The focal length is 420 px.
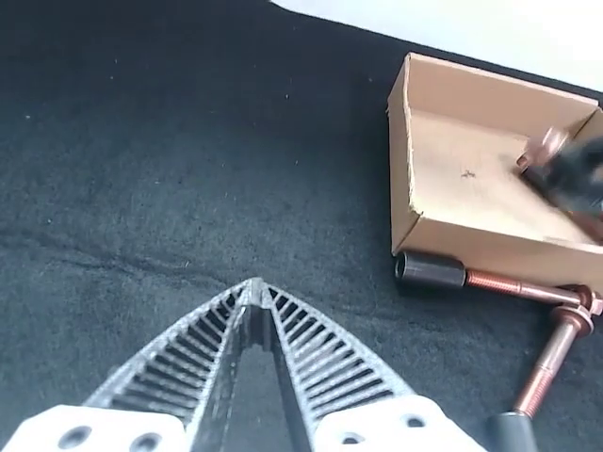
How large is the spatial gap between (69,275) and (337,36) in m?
0.27

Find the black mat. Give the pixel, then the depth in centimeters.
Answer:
(141, 141), 24.5 centimeters

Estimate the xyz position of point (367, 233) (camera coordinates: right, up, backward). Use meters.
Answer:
(0.038, -0.003, -0.236)

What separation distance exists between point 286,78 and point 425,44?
0.18m

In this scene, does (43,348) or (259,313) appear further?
(43,348)

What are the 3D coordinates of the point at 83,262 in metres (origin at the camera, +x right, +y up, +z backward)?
(-0.100, -0.016, -0.196)

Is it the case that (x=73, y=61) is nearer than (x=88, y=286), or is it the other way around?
(x=88, y=286)

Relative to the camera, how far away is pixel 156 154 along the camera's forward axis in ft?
0.79

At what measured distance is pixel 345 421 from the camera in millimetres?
73

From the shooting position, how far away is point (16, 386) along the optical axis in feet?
0.53

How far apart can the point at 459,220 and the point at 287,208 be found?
8.9 cm

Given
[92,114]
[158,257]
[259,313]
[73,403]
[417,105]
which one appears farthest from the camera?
[417,105]

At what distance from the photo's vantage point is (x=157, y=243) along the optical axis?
208 millimetres

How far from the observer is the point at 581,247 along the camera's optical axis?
0.21 m

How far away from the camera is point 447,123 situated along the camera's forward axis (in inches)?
12.01

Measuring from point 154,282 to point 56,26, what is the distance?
8.27 inches

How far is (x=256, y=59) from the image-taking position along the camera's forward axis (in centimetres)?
30.9

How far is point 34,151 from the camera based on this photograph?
22.7cm
